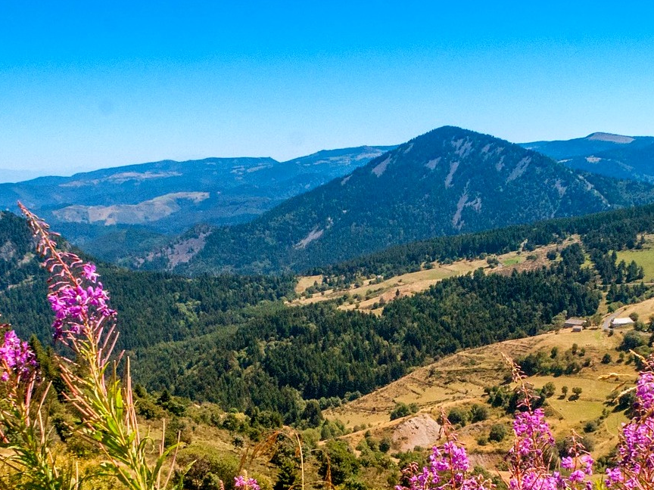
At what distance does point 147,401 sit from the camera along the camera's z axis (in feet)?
210

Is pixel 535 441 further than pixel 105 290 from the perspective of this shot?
Yes

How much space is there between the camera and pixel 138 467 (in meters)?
4.13

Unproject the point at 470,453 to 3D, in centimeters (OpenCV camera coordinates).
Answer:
(1617, 2349, 6454)

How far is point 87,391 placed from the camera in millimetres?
4236

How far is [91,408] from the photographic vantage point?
4.21 meters

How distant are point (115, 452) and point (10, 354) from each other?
1526 mm

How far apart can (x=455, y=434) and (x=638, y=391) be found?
2592 mm

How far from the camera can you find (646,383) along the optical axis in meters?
4.78

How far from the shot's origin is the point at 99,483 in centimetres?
1759

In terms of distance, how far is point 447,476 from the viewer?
23.6 feet

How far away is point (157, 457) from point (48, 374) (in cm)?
177

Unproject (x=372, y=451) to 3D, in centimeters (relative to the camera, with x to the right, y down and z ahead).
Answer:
(596, 2598, 7450)

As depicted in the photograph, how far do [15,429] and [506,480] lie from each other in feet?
14.1

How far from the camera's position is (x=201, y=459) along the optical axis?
136ft

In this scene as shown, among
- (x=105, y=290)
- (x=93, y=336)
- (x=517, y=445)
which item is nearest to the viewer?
(x=93, y=336)

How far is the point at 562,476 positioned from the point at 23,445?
5.34 metres

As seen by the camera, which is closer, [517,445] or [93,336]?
[93,336]

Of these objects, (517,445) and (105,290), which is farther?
(517,445)

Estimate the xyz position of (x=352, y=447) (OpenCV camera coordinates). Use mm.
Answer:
(3734, 26814, 78823)

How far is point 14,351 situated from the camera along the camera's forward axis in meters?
5.24

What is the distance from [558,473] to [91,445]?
16.9ft

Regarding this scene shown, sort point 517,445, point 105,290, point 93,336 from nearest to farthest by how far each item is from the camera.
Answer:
point 93,336 < point 105,290 < point 517,445
